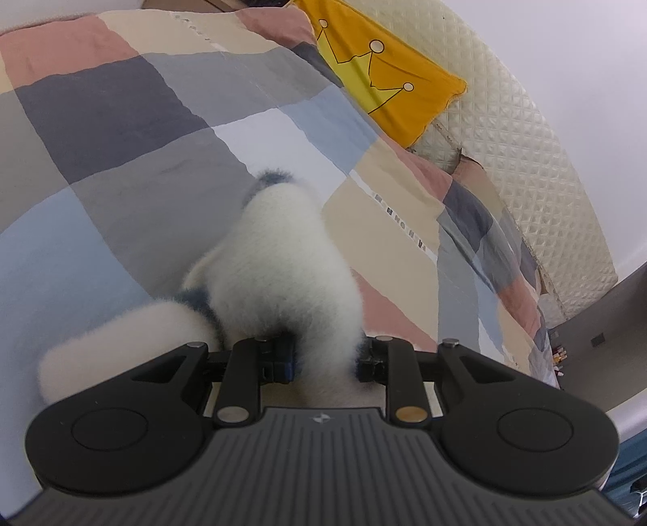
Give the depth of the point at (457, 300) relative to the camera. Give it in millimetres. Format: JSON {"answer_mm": 539}
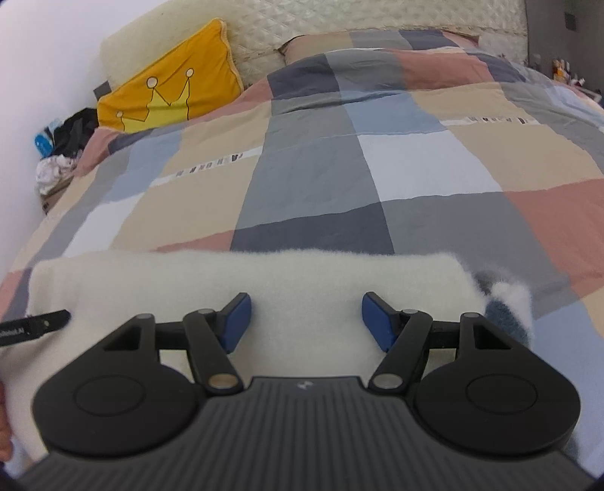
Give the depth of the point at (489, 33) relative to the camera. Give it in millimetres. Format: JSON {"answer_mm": 678}
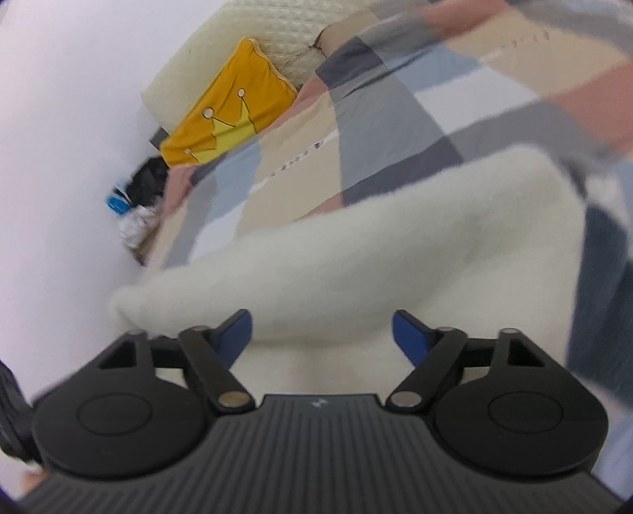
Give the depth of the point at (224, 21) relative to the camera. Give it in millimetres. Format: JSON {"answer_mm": 829}
